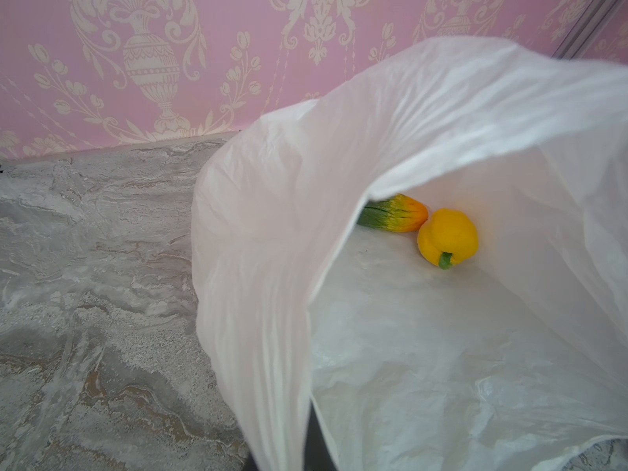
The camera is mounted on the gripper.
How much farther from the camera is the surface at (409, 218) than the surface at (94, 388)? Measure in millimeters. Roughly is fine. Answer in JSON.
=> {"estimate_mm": 130}
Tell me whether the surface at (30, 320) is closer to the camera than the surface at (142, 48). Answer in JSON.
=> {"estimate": true}
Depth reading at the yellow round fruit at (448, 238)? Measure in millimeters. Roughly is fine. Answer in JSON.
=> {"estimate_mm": 336}
